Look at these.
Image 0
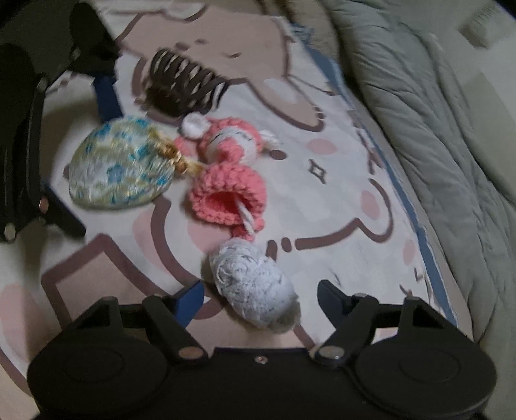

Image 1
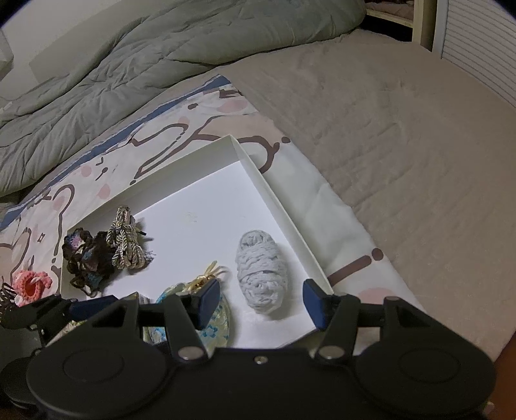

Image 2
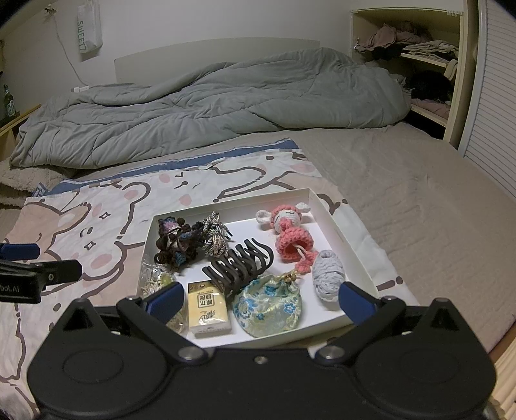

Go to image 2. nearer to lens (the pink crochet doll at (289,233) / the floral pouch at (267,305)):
floral pouch
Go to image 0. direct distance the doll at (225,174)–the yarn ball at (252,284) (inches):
3
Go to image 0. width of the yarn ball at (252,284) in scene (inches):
2
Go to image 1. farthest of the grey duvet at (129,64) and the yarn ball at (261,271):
grey duvet
